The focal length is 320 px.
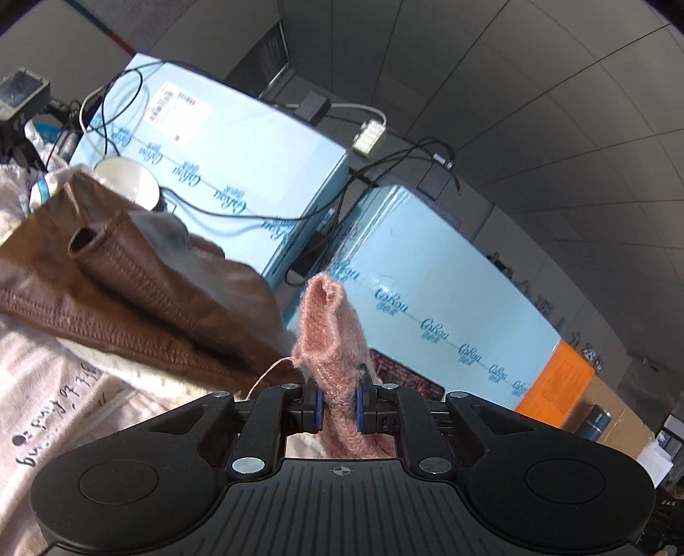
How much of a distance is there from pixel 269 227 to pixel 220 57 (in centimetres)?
292.9

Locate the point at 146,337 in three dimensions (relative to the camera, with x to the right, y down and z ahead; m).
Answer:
(-0.118, 0.026, 0.165)

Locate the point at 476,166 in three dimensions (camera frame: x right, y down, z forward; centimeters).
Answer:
(159.8, -152.7, 337.5)

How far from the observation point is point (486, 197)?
399.0 cm

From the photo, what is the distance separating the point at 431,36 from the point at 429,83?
26.40 inches

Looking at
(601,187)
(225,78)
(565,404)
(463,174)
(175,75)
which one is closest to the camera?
(175,75)

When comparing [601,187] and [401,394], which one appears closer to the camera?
[401,394]

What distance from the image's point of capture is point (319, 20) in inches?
87.31

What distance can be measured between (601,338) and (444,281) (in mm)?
5817

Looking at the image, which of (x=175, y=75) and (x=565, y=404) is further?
(x=565, y=404)

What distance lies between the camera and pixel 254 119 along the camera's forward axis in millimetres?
386

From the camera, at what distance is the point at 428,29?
67.03 inches

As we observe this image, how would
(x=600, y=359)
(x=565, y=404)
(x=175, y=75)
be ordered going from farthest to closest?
1. (x=600, y=359)
2. (x=565, y=404)
3. (x=175, y=75)

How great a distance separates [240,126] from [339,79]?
3.783 meters

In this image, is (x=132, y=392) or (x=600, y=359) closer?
(x=132, y=392)

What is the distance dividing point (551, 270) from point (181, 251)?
5044mm

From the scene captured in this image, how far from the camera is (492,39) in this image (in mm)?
1441

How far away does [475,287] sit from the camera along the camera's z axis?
1.488 ft

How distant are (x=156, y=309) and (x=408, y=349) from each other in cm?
36.3

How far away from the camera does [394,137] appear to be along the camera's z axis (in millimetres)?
3867

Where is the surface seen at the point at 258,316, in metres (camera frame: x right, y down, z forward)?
(-0.071, 0.019, 0.263)

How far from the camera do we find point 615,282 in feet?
9.863

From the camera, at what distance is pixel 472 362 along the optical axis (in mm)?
488
